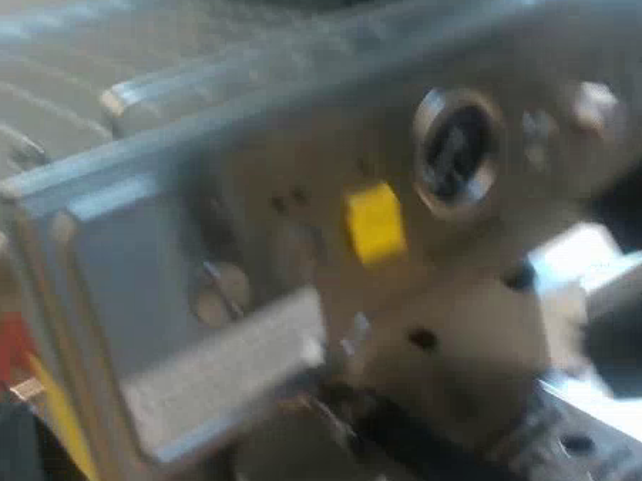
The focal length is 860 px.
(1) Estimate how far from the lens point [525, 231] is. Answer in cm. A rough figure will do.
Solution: 35 centimeters.
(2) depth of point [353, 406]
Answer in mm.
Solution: 335 millimeters.
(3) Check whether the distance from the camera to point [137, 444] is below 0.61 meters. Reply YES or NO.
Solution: YES.
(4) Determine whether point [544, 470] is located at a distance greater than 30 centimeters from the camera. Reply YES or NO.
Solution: YES.
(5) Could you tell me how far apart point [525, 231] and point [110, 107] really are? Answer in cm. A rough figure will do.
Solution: 18 centimeters.
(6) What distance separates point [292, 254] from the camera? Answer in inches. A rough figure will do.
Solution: 11 inches.
